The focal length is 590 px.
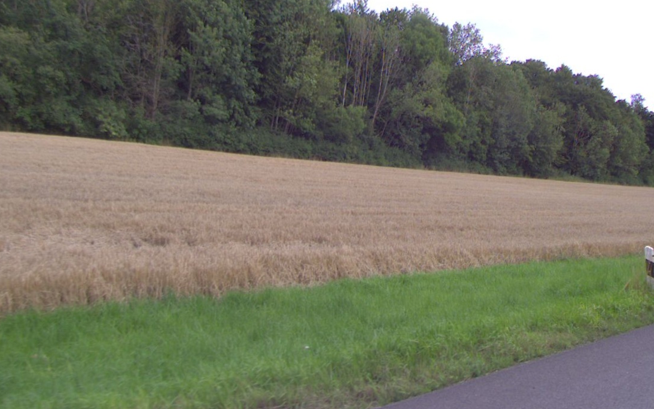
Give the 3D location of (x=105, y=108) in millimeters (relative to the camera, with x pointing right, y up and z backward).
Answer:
(-21168, 8792, -57050)

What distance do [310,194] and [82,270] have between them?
1665cm

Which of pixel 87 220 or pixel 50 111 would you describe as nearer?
pixel 87 220

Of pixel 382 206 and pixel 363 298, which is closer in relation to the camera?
pixel 363 298

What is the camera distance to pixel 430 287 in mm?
11030

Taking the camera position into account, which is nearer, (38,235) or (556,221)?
(38,235)

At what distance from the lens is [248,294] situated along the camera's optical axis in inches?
371

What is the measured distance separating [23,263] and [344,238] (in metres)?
8.31

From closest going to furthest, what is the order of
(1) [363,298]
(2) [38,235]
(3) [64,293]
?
(3) [64,293] → (1) [363,298] → (2) [38,235]

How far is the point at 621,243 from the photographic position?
21243 mm

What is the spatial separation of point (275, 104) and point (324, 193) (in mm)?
51908

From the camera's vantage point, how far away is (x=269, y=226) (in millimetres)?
15077

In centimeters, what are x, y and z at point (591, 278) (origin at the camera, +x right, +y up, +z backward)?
(531, -144, -1186)

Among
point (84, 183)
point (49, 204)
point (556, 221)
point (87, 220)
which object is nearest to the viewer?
point (87, 220)

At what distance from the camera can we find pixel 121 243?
11851mm

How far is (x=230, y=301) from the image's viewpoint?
9081mm

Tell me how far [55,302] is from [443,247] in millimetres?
9045

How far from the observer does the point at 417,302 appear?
30.4 ft

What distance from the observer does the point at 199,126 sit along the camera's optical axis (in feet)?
212

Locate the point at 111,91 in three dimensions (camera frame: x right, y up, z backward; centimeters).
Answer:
(-2458, 1236, -6800)

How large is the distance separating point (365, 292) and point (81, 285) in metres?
4.79

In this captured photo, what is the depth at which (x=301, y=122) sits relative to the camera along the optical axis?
7536cm

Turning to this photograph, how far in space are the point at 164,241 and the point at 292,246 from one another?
9.04 feet
